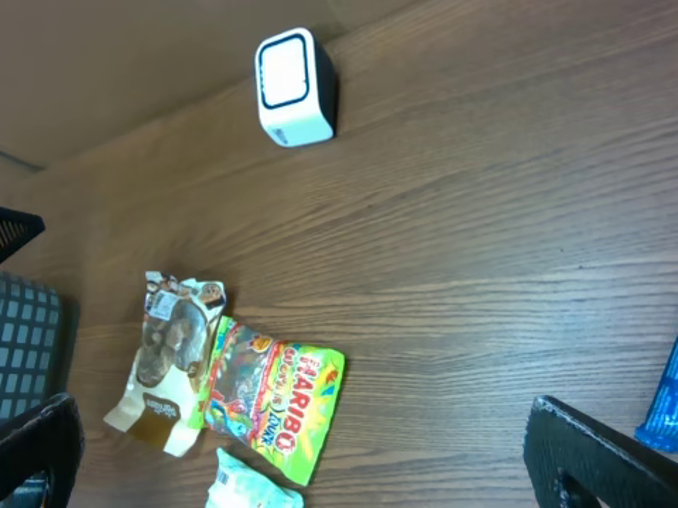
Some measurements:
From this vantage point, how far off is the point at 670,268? 39.8 centimetres.
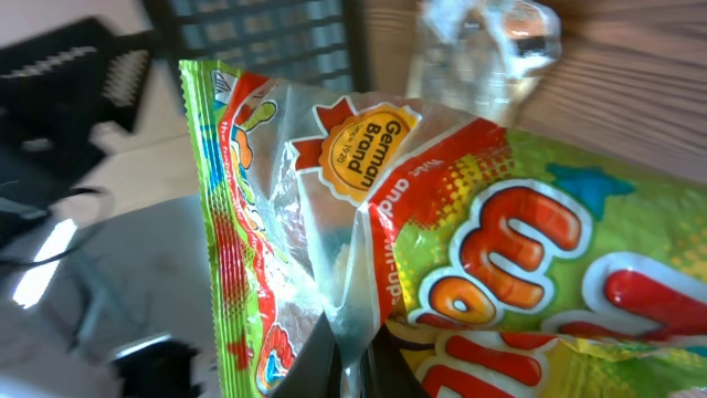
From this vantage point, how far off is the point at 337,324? 7.6 centimetres.
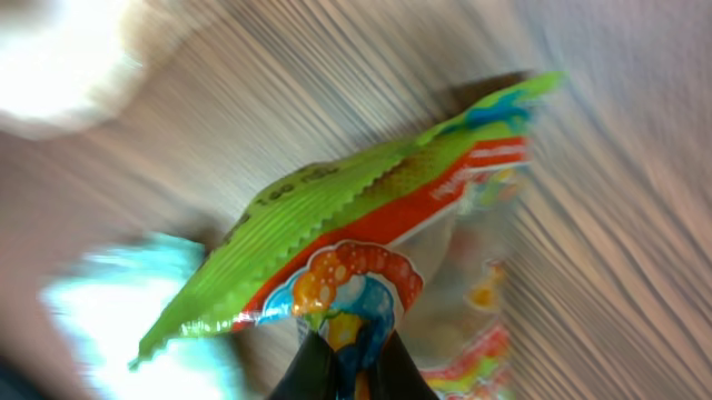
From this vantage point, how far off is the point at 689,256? 15.1 centimetres.
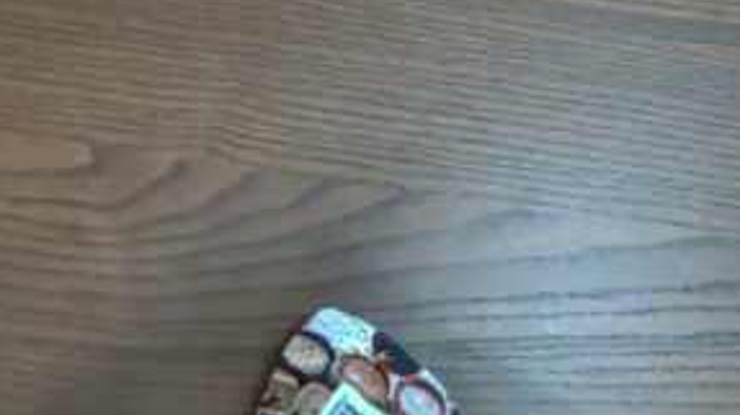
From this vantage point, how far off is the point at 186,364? 34.4 centimetres.
